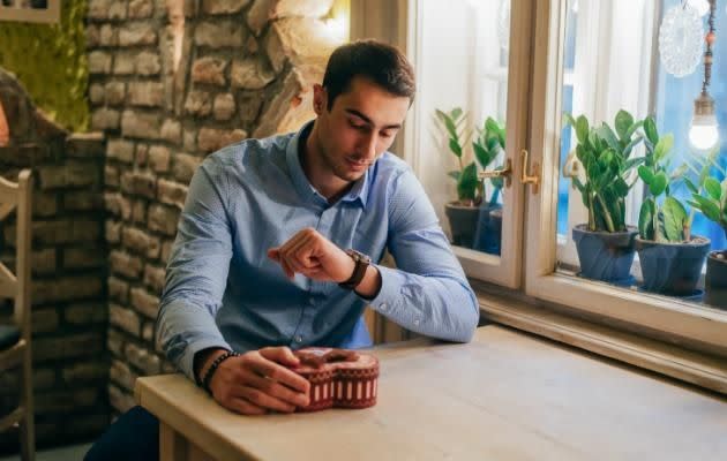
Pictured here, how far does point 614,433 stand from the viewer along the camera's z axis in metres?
1.43

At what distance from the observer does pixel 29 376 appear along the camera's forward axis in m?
3.08

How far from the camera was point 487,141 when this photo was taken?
2309mm

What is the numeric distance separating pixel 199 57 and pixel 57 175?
1.04m

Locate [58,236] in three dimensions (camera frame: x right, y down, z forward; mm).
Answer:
(-1231, 26, 3527)

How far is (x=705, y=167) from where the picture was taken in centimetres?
183

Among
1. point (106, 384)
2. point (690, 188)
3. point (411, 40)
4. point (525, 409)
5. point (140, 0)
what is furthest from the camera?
point (106, 384)

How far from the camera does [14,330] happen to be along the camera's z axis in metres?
3.01

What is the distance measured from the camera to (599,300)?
194 centimetres

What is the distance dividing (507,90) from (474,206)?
36 centimetres

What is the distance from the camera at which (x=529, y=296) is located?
2.14 metres

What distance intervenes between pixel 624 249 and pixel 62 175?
2364 millimetres

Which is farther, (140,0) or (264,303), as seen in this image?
(140,0)

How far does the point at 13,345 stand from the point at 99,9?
1.33 metres

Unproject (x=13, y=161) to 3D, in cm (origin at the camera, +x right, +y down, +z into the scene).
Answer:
(-137, -27, 342)

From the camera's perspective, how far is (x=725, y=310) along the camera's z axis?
5.72 feet

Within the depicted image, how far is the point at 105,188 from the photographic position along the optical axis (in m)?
3.58

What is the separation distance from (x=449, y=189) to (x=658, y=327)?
0.82 metres

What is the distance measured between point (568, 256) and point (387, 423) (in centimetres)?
84

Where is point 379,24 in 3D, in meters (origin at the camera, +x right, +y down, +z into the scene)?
(0.04, -0.57, 2.42)

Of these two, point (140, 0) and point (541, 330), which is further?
point (140, 0)

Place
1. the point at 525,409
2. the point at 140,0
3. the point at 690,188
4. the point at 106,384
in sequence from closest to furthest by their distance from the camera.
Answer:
1. the point at 525,409
2. the point at 690,188
3. the point at 140,0
4. the point at 106,384

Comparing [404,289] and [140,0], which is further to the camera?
[140,0]
